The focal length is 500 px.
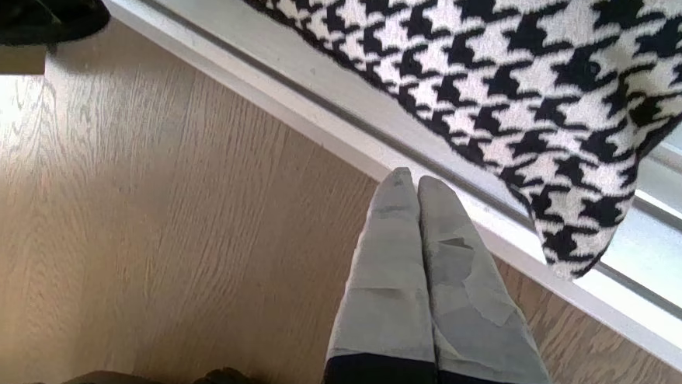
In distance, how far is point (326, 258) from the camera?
1.513 ft

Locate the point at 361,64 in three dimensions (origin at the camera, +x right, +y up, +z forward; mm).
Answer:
(10, 57, 227)

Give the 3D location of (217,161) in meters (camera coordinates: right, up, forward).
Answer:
(-0.123, 0.030, 0.516)

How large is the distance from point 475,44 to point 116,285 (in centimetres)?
62.9

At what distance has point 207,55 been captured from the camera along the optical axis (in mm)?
409

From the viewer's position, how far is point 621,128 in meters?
0.165

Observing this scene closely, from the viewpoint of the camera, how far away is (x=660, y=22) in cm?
14.9

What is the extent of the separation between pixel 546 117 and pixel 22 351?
996 millimetres

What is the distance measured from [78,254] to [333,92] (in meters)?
0.537

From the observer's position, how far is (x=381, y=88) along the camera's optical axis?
232 mm

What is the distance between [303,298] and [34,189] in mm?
482

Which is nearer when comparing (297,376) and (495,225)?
(495,225)

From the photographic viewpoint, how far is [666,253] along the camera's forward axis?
0.811 feet

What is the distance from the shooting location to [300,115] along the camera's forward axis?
37.0cm

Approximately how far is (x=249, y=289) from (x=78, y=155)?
31.0 centimetres

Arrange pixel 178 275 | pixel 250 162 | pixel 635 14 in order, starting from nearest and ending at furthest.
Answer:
pixel 635 14 < pixel 250 162 < pixel 178 275

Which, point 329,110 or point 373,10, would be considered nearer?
point 373,10

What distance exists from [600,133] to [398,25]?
84 mm

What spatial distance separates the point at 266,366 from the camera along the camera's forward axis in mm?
538

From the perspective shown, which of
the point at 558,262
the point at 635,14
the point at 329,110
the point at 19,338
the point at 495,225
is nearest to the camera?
the point at 635,14

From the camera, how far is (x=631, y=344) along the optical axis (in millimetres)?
326

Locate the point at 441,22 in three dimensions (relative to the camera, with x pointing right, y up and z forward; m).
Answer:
(0.036, 0.060, 0.180)

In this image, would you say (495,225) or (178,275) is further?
(178,275)
